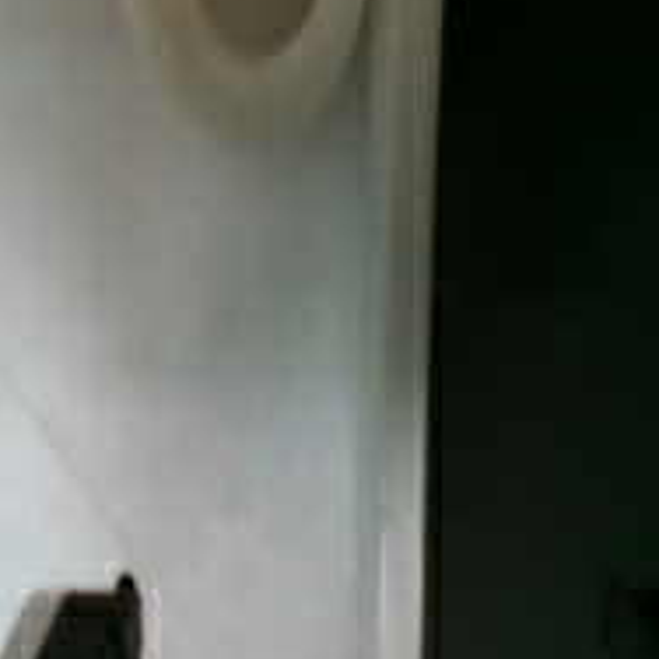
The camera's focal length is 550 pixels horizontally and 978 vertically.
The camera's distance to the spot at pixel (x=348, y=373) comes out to 11.5 cm.
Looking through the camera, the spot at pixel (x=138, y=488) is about 11.6 cm away.
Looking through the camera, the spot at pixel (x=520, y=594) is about 14.5 cm away.
